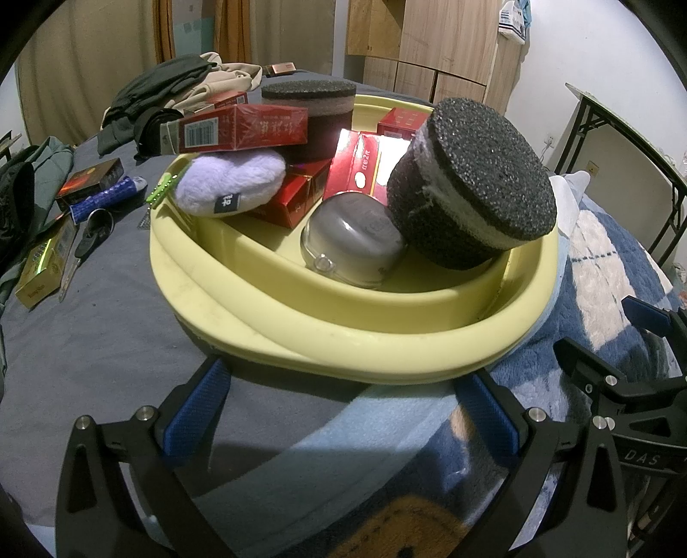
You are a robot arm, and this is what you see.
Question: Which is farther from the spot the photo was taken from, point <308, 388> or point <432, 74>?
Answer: point <432, 74>

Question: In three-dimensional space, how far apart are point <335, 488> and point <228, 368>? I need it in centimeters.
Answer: 6.4 cm

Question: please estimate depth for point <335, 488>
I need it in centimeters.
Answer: 6.9 cm

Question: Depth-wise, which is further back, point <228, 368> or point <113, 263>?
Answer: point <113, 263>

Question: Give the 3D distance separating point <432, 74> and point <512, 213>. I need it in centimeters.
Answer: 193.5 cm

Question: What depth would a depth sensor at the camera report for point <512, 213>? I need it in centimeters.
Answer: 6.7 cm

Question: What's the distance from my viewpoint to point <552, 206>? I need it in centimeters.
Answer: 7.6 cm

